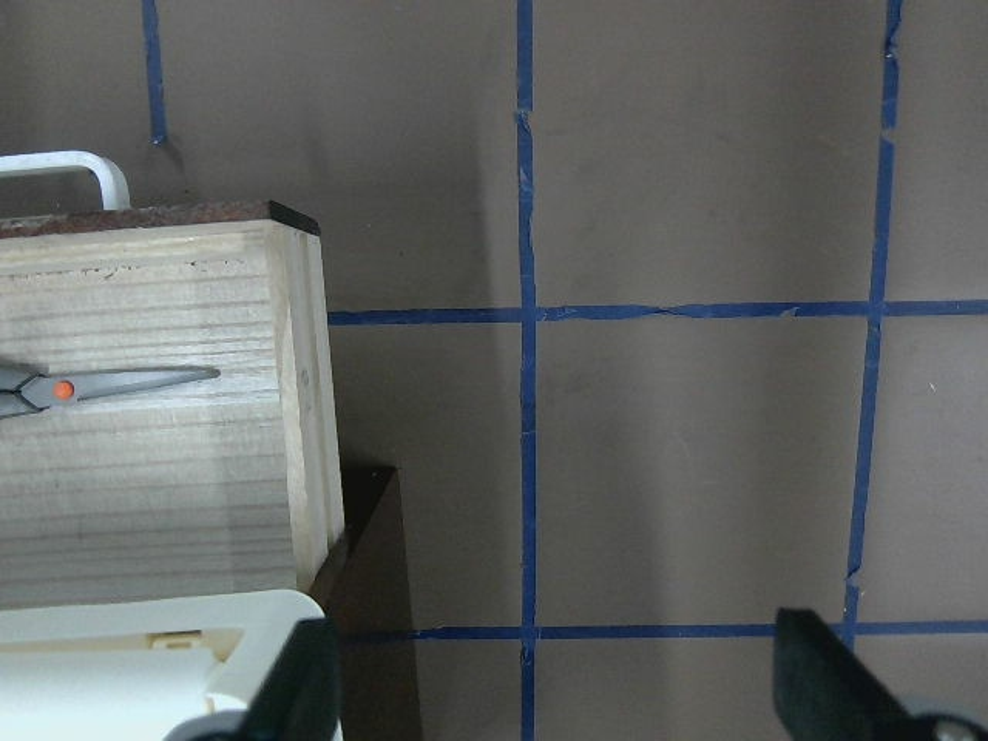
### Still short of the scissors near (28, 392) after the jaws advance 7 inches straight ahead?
yes

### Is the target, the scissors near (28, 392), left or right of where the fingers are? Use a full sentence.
To grasp the scissors near (28, 392), the jaws have to slide left.

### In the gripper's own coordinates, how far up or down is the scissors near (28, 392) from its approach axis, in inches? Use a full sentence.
Aligning the fingers with the scissors near (28, 392), as seen in the wrist camera, takes a vertical move of 0.8 inches up.

